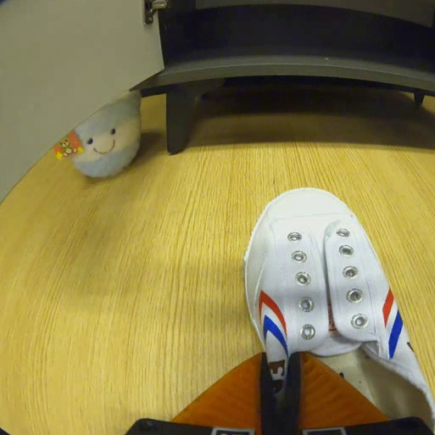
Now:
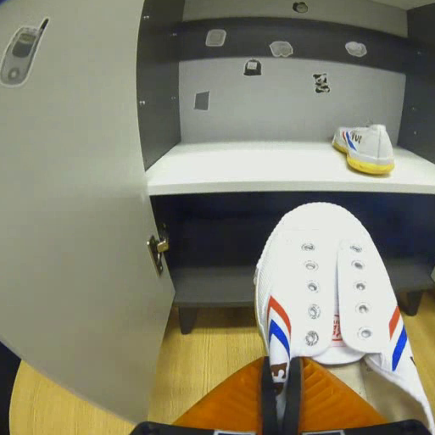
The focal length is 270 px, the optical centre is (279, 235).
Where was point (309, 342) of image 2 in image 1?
moved
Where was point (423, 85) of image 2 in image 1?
out of view
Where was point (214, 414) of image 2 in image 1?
on the gripper
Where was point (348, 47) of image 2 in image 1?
out of view
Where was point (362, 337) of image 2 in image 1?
moved
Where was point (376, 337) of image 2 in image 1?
moved
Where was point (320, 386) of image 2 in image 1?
on the gripper
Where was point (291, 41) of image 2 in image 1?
out of view
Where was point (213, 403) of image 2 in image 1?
on the gripper
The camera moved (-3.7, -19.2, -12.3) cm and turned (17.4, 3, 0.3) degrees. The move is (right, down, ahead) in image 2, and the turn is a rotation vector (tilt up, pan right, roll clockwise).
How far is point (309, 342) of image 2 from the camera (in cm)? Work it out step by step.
In image 1: it moved, so can't triangulate
Depth by eye ≈ 13.4 cm
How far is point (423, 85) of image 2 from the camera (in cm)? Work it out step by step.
In image 1: out of view, so can't triangulate
Depth by eye ≈ 43.5 cm
